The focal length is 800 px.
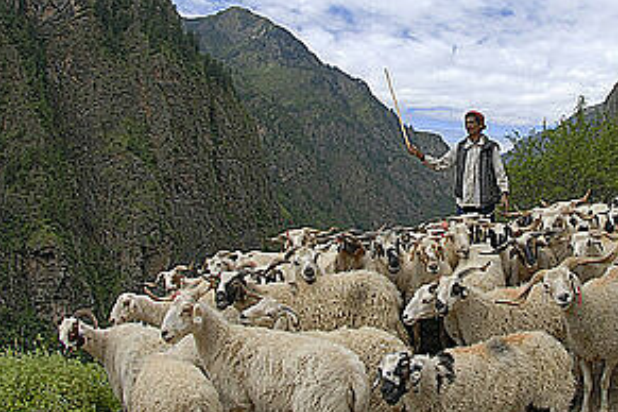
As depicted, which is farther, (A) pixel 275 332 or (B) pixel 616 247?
(B) pixel 616 247

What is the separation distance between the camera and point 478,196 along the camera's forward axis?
10.4m

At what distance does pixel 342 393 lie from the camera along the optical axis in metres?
6.33

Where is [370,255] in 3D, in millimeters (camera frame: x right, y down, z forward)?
(764, 600, 9856)

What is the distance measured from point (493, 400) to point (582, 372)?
61.9 inches

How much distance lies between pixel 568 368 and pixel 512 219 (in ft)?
20.8

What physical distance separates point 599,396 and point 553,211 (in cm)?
601

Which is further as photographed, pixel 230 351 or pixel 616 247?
pixel 616 247

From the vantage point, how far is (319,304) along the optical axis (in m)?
8.41

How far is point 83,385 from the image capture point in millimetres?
8265

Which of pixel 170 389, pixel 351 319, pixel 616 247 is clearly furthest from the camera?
pixel 616 247

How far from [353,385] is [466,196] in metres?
4.75

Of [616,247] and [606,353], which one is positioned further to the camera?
[616,247]

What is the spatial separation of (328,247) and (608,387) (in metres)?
3.87

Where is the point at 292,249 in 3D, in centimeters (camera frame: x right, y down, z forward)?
(-21, 61, 1180)

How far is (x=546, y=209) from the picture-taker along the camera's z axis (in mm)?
13955

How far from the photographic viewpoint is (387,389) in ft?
20.6

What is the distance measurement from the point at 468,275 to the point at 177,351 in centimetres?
355

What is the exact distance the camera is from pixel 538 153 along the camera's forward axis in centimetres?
2719

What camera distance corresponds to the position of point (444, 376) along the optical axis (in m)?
6.52

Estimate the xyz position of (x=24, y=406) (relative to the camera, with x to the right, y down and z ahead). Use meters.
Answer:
(-2.48, 1.75, 7.76)

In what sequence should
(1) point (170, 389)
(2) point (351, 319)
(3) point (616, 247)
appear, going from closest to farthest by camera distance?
1. (1) point (170, 389)
2. (2) point (351, 319)
3. (3) point (616, 247)

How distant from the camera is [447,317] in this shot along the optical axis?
317 inches
